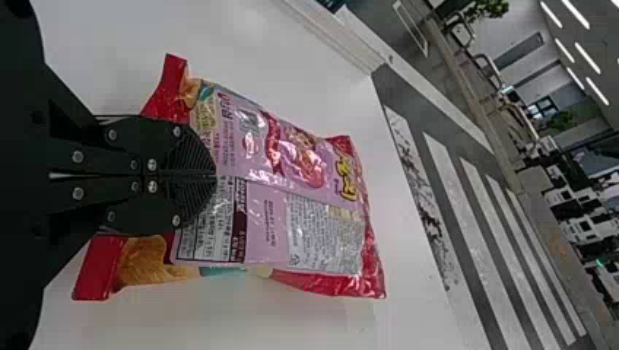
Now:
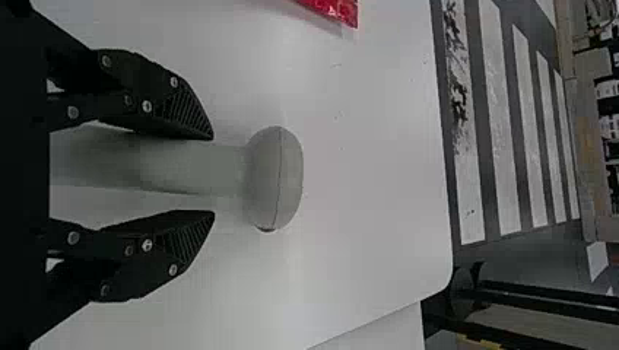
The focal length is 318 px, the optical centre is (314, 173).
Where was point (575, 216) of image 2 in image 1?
[582, 332]
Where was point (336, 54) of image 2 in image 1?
[358, 319]
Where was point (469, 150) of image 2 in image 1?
[458, 282]
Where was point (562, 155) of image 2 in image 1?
[542, 266]
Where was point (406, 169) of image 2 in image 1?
out of view
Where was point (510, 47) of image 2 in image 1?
[463, 176]
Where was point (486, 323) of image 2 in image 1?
out of view
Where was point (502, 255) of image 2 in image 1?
out of view
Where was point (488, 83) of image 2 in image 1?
[455, 211]
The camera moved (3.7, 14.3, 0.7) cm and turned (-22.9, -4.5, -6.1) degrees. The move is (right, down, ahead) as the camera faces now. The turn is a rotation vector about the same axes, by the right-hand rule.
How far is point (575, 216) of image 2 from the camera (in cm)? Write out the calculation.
In image 1: (582, 332)
Lens distortion: small
With the camera's turn undone = (582, 332) rotated by (22.9, 4.5, 6.1) degrees = (579, 225)
Disparity in y = 225 - 216 = 9 px, too small to triangulate
Depth ≈ 469.2 cm
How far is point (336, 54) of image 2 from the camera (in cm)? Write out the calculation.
In image 1: (358, 319)
Lens distortion: small
With the camera's turn undone = (358, 319) rotated by (22.9, 4.5, 6.1) degrees = (371, 188)
Disparity in y = 188 - 54 = 134 px
Pixels from centre = 188 - 173 = 15 px
Depth = (focal length * move down - pixels from centre * move ahead) / disparity = (318 * 14.3 - 15 * 0.7) / 134 = (4547.4 - 10.5) / 134 = 4536.9 / 134 = 33.9 cm
